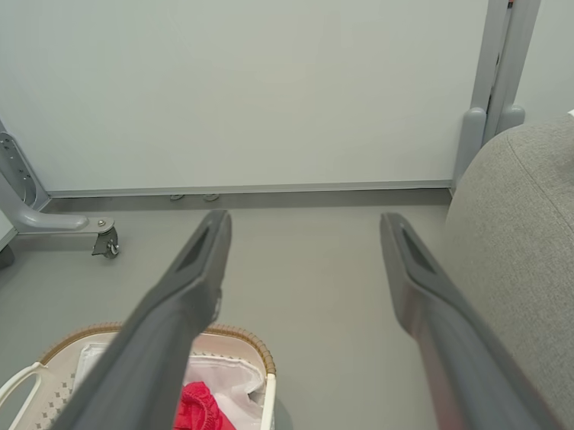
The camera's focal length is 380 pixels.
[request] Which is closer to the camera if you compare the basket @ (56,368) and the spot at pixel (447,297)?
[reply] spot at pixel (447,297)
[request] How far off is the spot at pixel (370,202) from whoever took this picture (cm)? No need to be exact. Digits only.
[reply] 86
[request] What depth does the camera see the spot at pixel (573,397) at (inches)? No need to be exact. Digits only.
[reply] 10
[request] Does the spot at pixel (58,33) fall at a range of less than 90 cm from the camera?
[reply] Yes.
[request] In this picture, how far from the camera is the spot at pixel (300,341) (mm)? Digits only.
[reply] 615
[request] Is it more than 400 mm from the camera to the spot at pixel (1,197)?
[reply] Yes.
